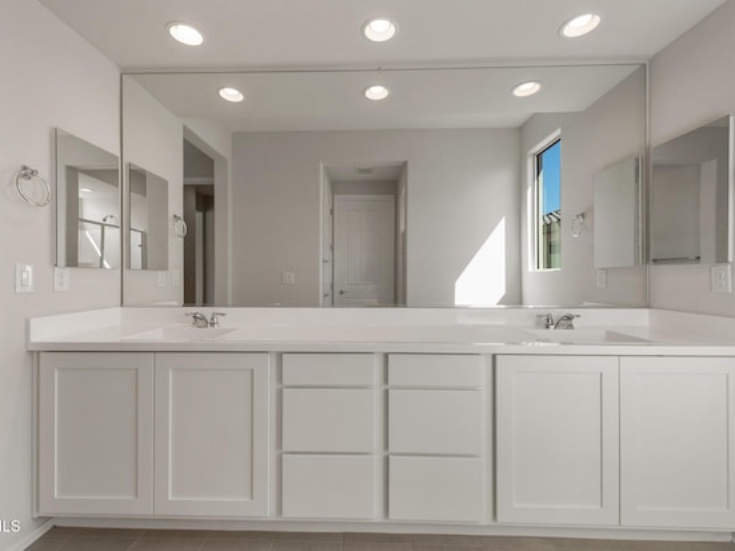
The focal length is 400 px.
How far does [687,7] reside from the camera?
1692mm

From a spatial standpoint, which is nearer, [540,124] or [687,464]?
[687,464]

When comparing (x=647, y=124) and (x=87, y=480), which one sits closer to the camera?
(x=87, y=480)

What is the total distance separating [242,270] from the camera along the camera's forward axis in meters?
2.14

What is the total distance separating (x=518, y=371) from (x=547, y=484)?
459 mm

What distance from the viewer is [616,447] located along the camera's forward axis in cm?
158

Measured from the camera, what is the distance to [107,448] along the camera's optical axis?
1.59 m

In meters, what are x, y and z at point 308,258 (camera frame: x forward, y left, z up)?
(2.12, 0.32, 0.09)

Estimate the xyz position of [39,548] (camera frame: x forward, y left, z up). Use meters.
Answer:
(1.57, 1.33, -1.10)

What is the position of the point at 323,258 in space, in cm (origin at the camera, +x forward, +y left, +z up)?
(211, 24, 9)

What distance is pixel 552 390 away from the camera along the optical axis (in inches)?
62.7

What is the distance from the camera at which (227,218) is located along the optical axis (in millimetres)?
2132

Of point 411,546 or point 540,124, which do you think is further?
point 540,124

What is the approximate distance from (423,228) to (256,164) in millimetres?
954

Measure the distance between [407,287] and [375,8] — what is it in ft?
4.22

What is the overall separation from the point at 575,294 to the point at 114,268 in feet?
7.99

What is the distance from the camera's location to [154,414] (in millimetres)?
1583

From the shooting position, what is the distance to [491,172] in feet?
6.92

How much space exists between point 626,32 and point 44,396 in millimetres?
2986

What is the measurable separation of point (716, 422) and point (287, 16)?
94.3 inches

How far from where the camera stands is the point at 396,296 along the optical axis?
6.94ft
